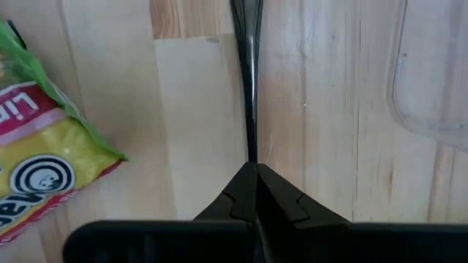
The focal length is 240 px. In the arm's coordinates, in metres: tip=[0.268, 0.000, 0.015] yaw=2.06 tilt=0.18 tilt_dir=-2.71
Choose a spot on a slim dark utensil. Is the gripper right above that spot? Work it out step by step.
Slim dark utensil: at (251, 149)
Going straight down, the gripper lands at: (251, 155)
Error right in the picture ≈ 0.000 m
Error up in the picture ≈ 0.004 m
Picture right, in the arm's axes = (cos(yaw), sin(yaw)) = (cos(2.06), sin(2.06)) = (-0.470, 0.883)
Picture up, in the arm's axes = (-sin(yaw), cos(yaw)) = (-0.883, -0.470)
Move = error right × picture right + error up × picture up = 0.000 × (-0.470, 0.883) + 0.004 × (-0.883, -0.470) = (-0.004, -0.002) m
Goal = tip + move = (0.268, 0.000) + (-0.004, -0.002) = (0.264, -0.002) m
Length of the move = √((-0.004)² + (-0.002)²) = 0.004 m
Lined up (within 0.02 m)? 0.004 < 0.02, so yes
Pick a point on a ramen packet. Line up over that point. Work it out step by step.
Ramen packet: at (44, 168)
Going straight down, the gripper lands at: (251, 155)
Error right in the picture ≈ -0.099 m
Error up in the picture ≈ 0.001 m
Picture right, in the arm's axes = (cos(yaw), sin(yaw)) = (cos(2.06), sin(2.06)) = (-0.470, 0.883)
Picture up, in the arm's axes = (-sin(yaw), cos(yaw)) = (-0.883, -0.470)
Move = error right × picture right + error up × picture up = -0.099 × (-0.470, 0.883) + 0.001 × (-0.883, -0.470) = (0.046, -0.088) m
Goal = tip + move = (0.268, 0.000) + (0.046, -0.088) = (0.314, -0.088) m
Length of the move = √(0.046² + (-0.088)²) = 0.099 m
Lined up before the move (within 0.02 m)? 0.099 ≥ 0.02, so no
